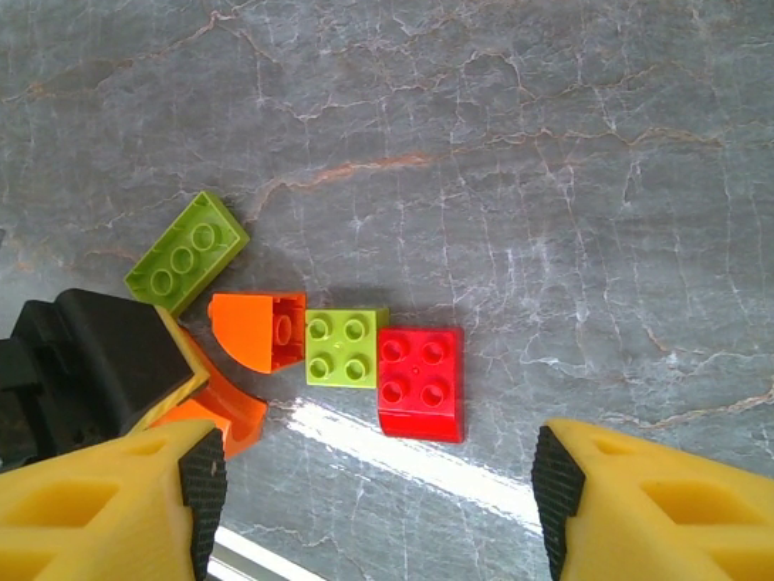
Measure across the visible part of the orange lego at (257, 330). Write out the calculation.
True span ~ 3.1 cm
Edges: (257, 294), (257, 371)
Span in the image = 371 - 294 = 77 px
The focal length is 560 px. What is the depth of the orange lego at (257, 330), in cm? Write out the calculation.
Depth = focal length * true span / span in the image = 560 * 3.1 / 77 = 22.5 cm
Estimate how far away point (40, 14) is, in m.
0.320
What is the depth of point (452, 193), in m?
0.235
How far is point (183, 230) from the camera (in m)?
0.268
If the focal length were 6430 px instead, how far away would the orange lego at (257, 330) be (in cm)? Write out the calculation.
Depth = focal length * true span / span in the image = 6430 * 3.1 / 77 = 258.9 cm
